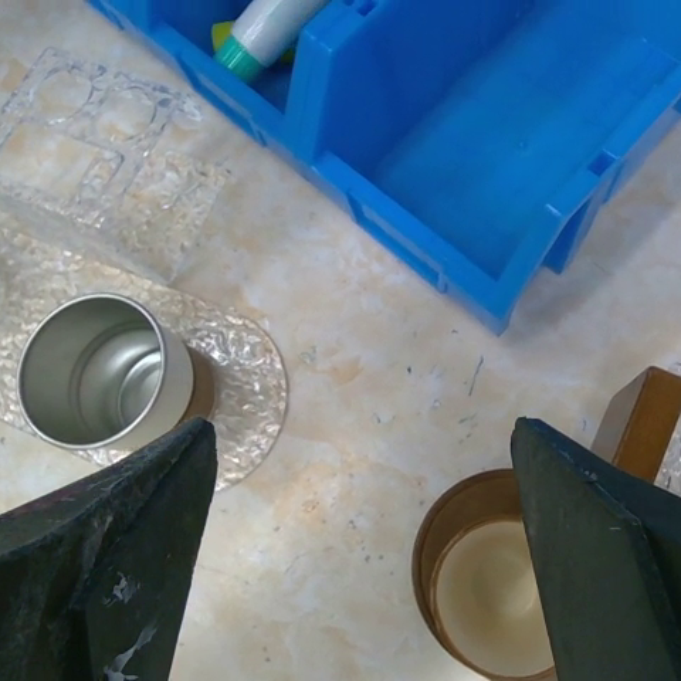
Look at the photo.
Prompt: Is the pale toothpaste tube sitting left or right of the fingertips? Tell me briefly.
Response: Left!

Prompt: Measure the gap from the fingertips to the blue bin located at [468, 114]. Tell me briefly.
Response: My estimate: 12.3 inches.

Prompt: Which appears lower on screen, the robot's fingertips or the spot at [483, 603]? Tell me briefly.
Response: In the photo, the spot at [483, 603] appears lower than the robot's fingertips.

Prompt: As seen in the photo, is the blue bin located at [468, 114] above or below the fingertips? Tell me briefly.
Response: In the photo, the blue bin located at [468, 114] is above the fingertips.

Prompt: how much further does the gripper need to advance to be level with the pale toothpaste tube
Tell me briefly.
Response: Roughly 12.3 inches ahead of the tips.

